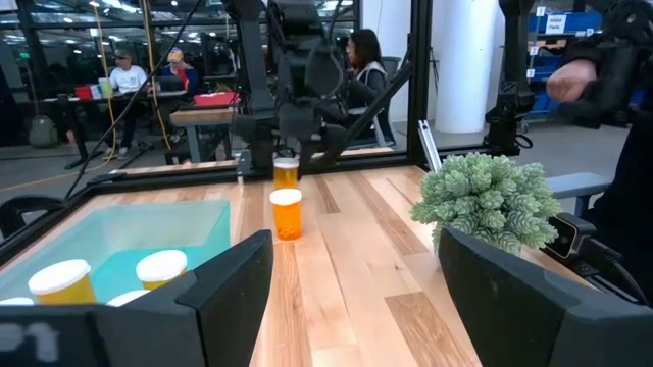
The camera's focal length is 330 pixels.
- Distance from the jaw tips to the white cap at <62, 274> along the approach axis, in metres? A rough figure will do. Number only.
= 0.16
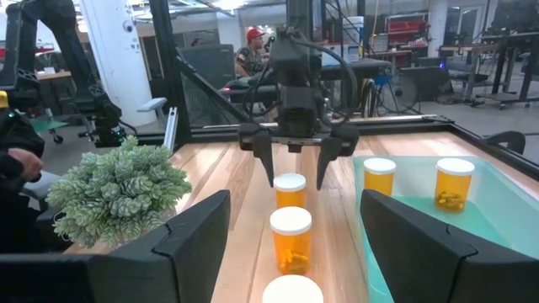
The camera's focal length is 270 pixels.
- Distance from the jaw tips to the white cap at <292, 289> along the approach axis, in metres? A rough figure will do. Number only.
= 0.07
